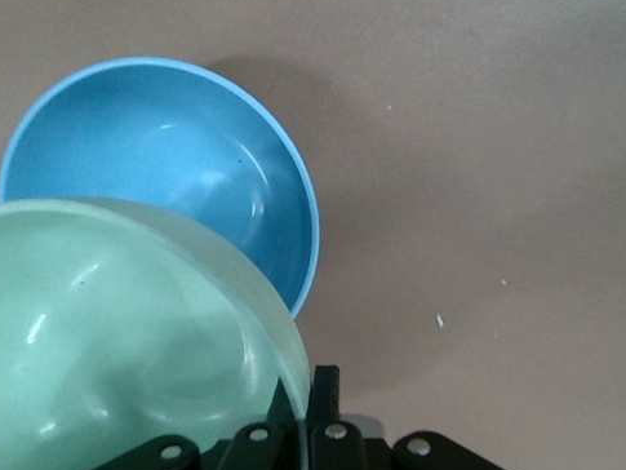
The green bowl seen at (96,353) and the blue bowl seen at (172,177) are 0.090 m apart.
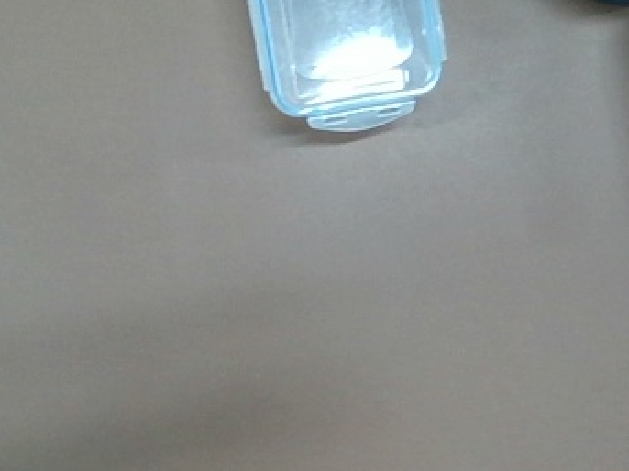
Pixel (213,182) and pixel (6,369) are 0.248 m apart.
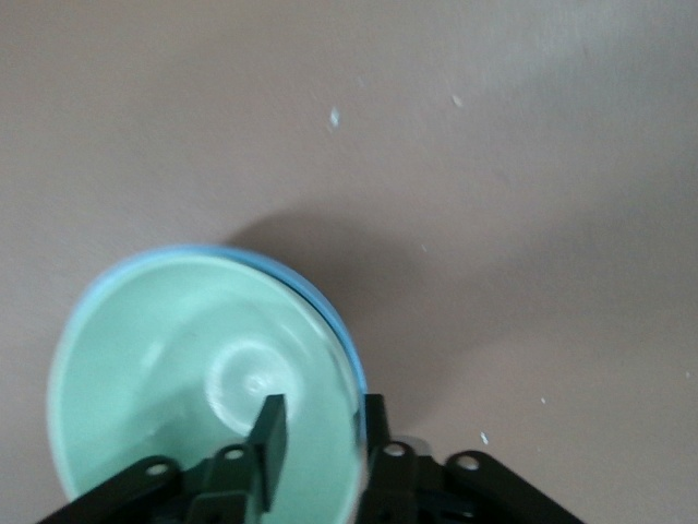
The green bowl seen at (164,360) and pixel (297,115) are 0.135 m apart.
